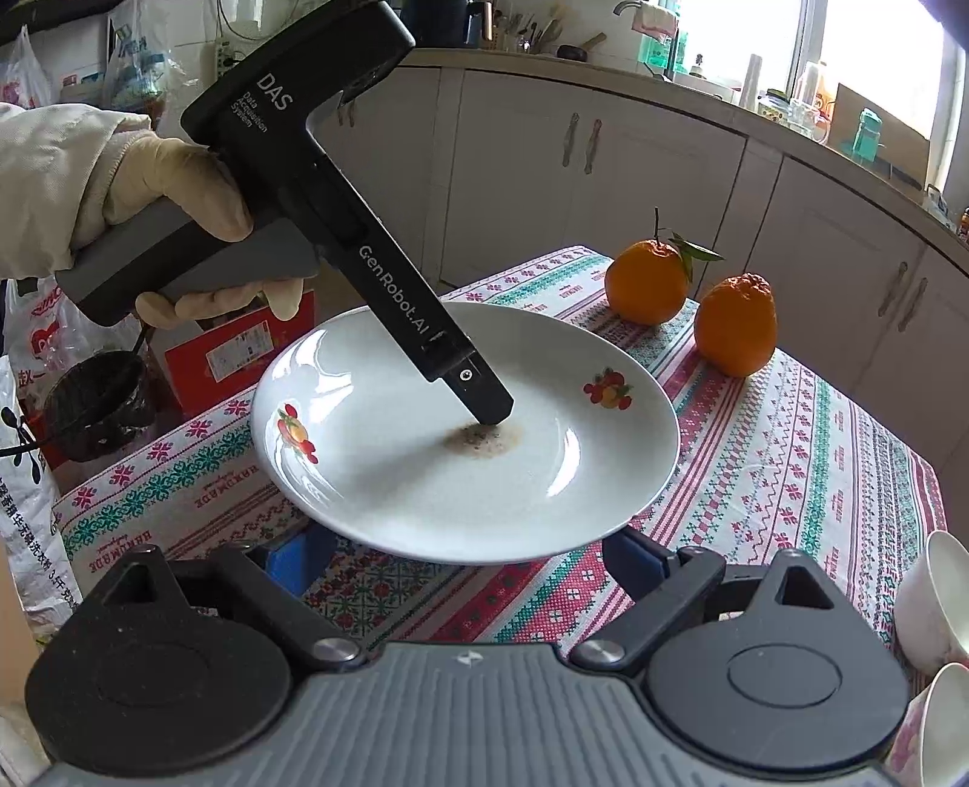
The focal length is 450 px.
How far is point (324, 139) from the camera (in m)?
1.366
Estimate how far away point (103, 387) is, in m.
0.718
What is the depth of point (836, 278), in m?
0.705
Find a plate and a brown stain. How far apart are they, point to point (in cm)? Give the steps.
Plate: at (375, 449), depth ≈ 16.9 cm
Brown stain: at (476, 441), depth ≈ 17.8 cm
Gap in the image plane ≈ 3.9 cm
Depth gap = 17.8 - 16.9 = 0.9 cm
Total distance = sqrt(gap in the image plane^2 + depth gap^2) = sqrt(3.9^2 + 0.9^2) = 4.0 cm
